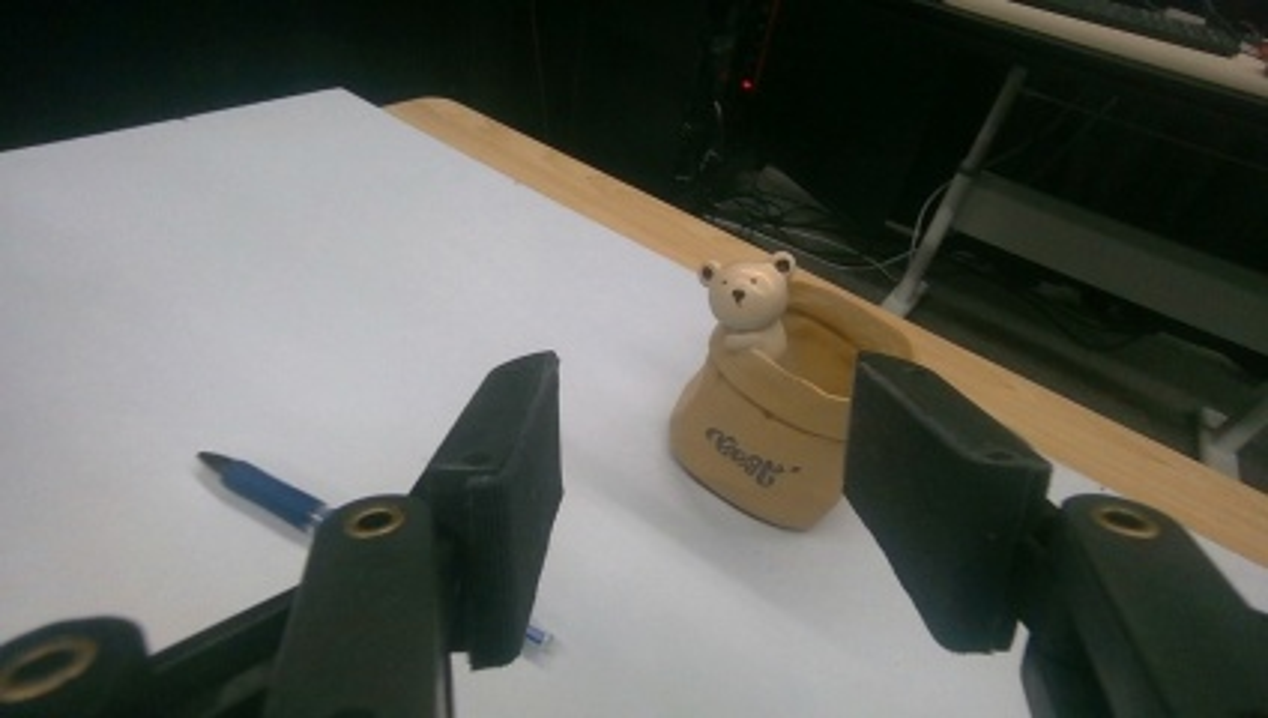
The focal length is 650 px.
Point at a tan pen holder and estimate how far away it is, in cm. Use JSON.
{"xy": [758, 423], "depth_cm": 24.0}
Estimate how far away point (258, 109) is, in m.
0.479
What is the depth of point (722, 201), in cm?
203.4
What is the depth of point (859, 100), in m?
1.647
